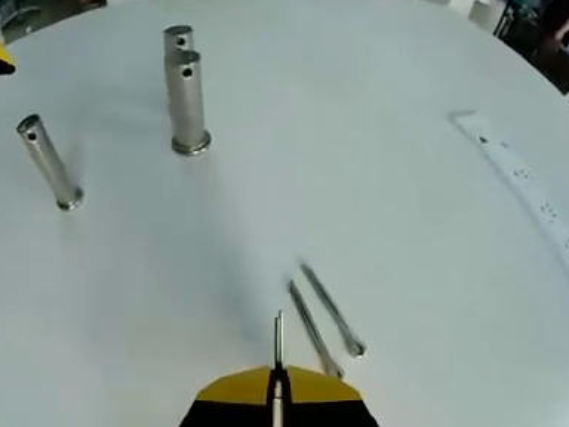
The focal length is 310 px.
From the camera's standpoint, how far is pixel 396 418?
0.392ft

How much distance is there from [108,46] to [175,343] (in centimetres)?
33.1

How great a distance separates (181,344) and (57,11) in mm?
4304

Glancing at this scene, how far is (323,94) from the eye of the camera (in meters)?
0.256

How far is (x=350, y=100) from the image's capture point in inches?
10.11

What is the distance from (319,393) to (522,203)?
0.254m

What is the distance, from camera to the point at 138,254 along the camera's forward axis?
150mm

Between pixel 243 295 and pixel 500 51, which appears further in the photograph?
pixel 500 51

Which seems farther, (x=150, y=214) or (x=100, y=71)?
(x=100, y=71)

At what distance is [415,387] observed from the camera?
0.424 feet

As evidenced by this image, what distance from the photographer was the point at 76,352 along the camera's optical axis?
0.114 meters

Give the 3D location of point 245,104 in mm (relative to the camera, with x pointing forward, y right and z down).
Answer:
(232, -29, -85)

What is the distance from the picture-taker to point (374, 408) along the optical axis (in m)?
0.122

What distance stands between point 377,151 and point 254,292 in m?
0.138

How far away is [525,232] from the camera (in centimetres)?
20.3

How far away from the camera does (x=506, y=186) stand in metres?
0.230

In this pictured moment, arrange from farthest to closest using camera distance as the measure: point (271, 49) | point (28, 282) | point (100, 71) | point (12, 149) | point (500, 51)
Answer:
1. point (500, 51)
2. point (271, 49)
3. point (100, 71)
4. point (12, 149)
5. point (28, 282)

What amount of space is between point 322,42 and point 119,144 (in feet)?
0.837

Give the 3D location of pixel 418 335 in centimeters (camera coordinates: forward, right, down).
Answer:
(14.6, 7.1, 6.3)

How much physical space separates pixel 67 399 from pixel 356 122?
0.261 metres

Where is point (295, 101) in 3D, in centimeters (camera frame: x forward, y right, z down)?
(24.3, 1.0, -9.0)

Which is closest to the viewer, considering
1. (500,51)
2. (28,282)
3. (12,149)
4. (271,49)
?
(28,282)

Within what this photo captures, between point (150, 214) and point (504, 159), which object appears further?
point (504, 159)
